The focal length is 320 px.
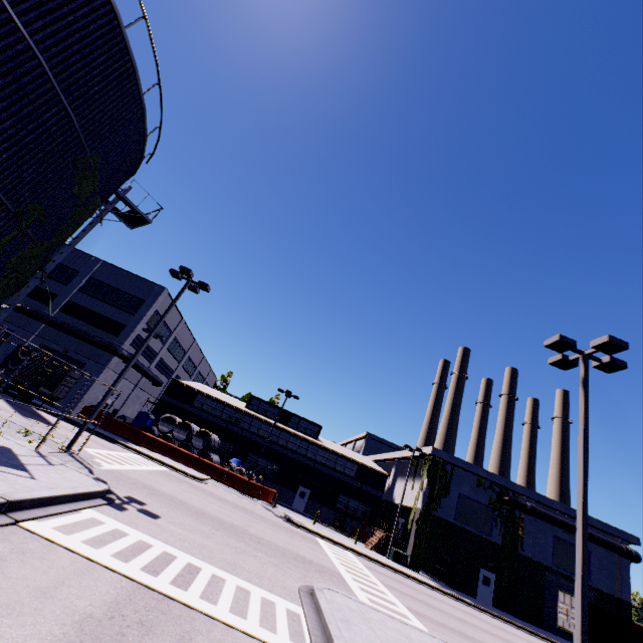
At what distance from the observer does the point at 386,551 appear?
3002 centimetres

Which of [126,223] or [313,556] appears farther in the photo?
[126,223]

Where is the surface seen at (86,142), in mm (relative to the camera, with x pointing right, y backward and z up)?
(-7764, -10641, 5935)

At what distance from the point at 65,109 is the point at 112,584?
1216 centimetres

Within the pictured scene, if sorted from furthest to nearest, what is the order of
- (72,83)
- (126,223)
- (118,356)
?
(118,356)
(126,223)
(72,83)

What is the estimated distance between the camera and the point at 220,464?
125 feet

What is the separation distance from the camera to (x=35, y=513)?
7043mm

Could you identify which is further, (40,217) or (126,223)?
(126,223)

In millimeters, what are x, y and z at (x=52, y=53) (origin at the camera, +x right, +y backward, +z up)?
(-7145, -8547, 7118)

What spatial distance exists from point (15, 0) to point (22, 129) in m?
2.74

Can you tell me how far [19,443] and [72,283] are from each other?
1165 inches

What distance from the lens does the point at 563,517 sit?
31.1m

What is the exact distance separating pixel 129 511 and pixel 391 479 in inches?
1441

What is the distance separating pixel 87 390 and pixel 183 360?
18.5 m

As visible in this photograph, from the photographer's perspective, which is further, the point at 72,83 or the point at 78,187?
the point at 78,187

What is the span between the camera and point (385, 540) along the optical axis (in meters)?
32.7

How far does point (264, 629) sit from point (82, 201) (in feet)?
47.1

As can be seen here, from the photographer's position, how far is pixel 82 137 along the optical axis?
1038cm

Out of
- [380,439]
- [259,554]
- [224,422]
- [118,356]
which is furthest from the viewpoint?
[380,439]

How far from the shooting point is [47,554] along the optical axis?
5.86 metres

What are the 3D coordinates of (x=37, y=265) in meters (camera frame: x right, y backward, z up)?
(-10.72, -12.14, 2.11)

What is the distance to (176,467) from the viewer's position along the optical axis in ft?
82.6

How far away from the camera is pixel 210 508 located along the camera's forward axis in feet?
54.9
